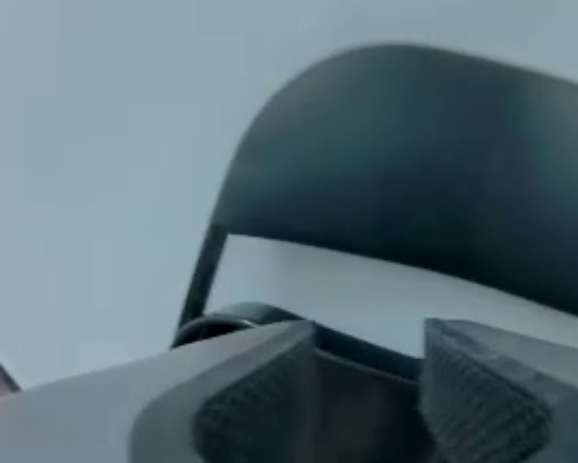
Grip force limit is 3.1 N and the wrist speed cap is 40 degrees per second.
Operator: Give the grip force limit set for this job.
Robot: 3.1 N
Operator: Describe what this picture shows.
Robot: A dark chair with a curved backrest stands in front of a plain pale wall, with two open gripper fingers with ridged inner surfaces in the foreground.
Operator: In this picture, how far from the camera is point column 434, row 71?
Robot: Looks like 6.6 in.
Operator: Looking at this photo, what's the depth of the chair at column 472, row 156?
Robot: That's 6.5 in.
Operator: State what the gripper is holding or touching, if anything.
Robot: Nothing that can be seen.
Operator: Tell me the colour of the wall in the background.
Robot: The wall is a pale bluish grey.
